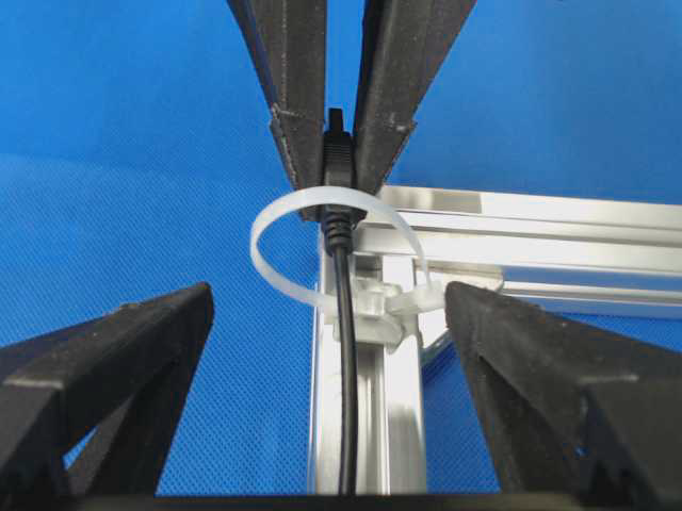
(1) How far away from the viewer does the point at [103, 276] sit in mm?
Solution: About 235 mm from the camera.
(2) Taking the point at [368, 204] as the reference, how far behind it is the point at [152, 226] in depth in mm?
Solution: Approximately 96 mm.
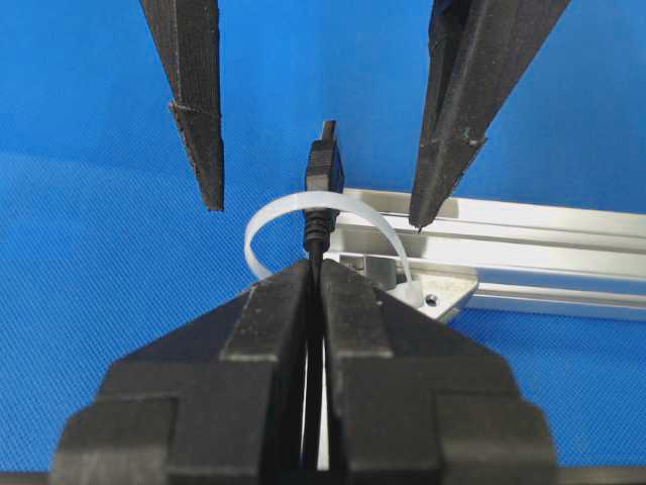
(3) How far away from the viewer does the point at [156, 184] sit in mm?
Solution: About 263 mm from the camera.
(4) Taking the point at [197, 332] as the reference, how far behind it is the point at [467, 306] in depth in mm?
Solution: Approximately 138 mm.
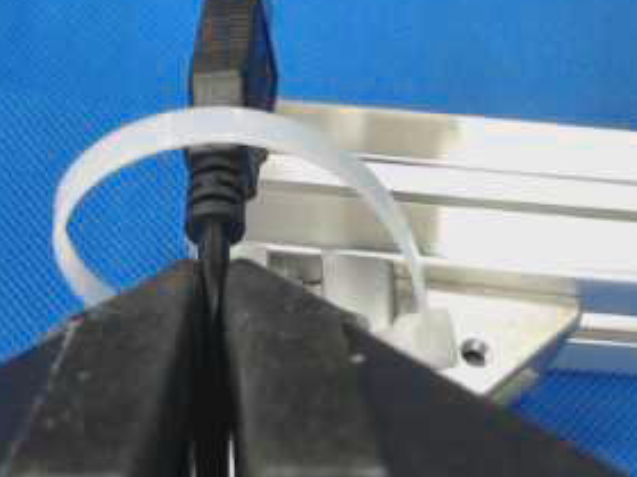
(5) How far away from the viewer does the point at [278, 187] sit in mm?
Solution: About 221 mm from the camera.
